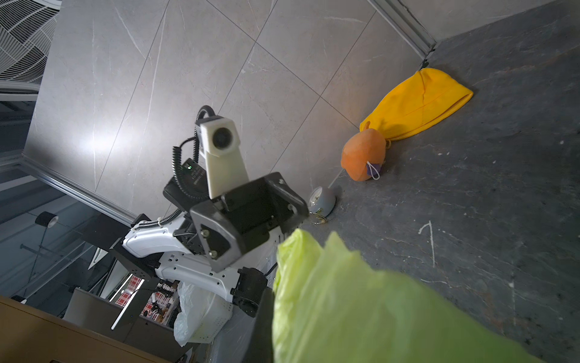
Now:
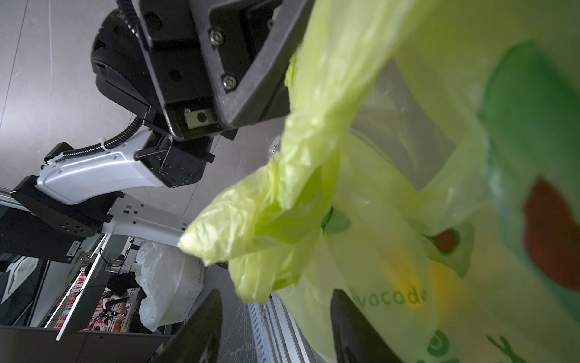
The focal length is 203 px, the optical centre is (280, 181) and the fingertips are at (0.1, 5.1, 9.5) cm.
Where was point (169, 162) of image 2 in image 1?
[193, 241]
